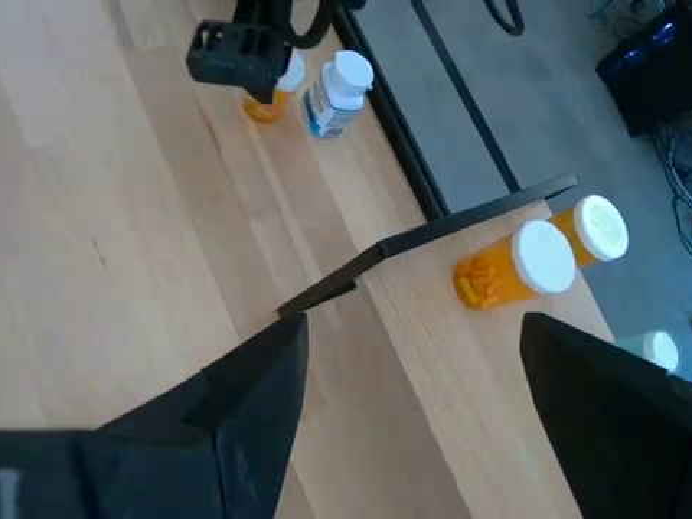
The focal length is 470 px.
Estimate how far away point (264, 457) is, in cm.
8.2
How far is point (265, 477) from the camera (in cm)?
8.4
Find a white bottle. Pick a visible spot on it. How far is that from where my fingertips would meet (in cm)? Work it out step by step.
Where the fingertips would meet: at (411, 336), depth ≈ 10.9 cm
White bottle: at (333, 98), depth ≈ 44.1 cm
Forward = object depth − fingertip depth = 44.1 − 10.9 = 33.2 cm
Right of the fingertips ≈ -4.2 cm
Down from the fingertips ≈ -16.8 cm
Total distance = √(forward² + right² + down²) = √(33.2² + (-4.2)² + (-16.8)²) = 37.4 cm
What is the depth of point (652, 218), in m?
2.395
